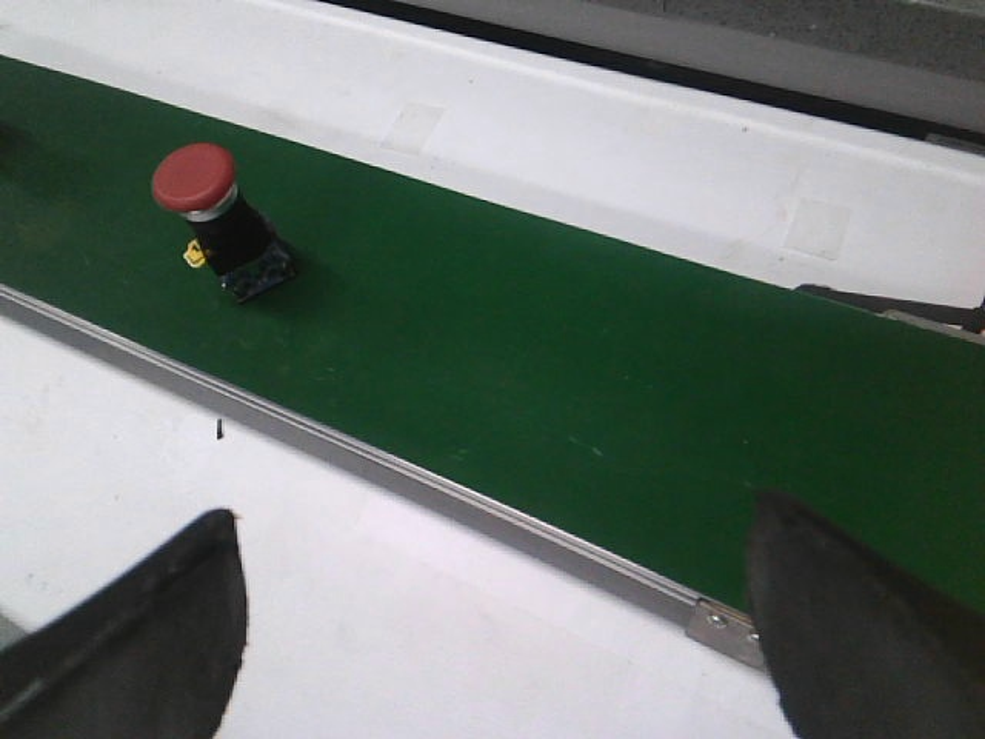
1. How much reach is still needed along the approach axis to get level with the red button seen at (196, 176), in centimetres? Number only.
23.8
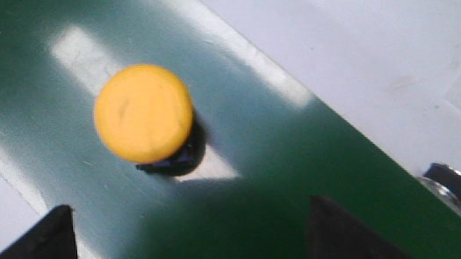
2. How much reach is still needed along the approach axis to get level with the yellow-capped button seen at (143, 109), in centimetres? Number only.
2.2
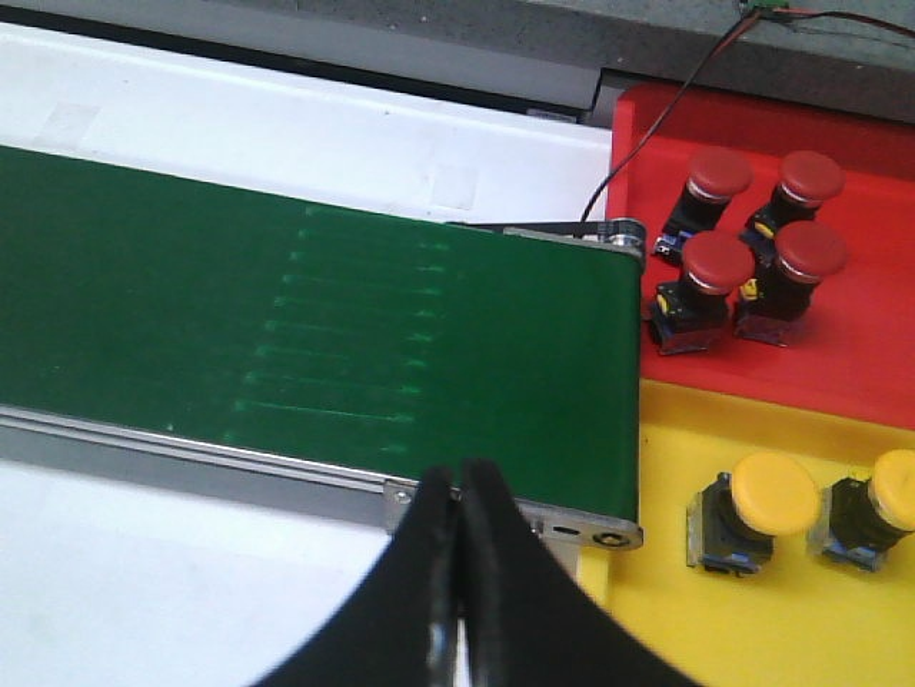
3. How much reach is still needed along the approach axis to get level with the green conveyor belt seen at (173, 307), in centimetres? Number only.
22.6
